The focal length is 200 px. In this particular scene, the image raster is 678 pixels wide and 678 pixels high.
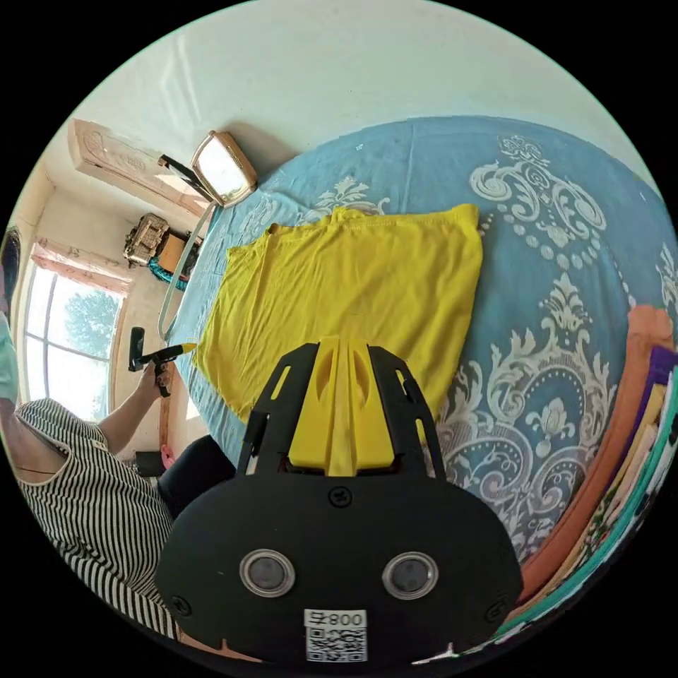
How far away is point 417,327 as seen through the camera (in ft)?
0.739

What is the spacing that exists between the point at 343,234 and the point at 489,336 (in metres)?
0.294

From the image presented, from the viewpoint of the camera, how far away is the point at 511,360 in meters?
0.169

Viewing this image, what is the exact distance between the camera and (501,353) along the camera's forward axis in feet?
0.583

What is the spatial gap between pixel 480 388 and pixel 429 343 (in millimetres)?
78

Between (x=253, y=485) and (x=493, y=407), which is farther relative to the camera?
(x=493, y=407)

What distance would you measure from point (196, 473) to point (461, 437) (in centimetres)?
59.5

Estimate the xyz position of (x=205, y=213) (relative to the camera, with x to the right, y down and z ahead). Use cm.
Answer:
(-83.0, -79.6, 87.5)

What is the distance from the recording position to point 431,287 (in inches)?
8.85

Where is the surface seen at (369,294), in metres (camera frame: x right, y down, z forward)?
(0.038, -0.072, 0.272)

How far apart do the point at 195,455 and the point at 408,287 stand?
2.048ft

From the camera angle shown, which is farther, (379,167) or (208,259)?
(208,259)

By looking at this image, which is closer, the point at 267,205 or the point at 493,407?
the point at 493,407

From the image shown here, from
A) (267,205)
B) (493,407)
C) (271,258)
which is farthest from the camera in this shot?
(267,205)

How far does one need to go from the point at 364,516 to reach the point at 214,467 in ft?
1.823

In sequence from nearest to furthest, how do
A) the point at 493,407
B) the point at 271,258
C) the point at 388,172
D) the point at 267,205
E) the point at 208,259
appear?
1. the point at 493,407
2. the point at 388,172
3. the point at 271,258
4. the point at 267,205
5. the point at 208,259

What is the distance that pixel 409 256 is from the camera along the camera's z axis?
24.8cm

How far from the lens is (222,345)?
0.486 metres

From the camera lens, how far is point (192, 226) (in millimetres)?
1654

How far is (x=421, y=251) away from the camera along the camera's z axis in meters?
0.239

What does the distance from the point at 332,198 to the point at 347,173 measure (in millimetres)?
93

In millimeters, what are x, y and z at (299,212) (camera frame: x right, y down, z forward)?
(-112, -347, 448)

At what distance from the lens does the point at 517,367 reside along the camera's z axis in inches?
6.48
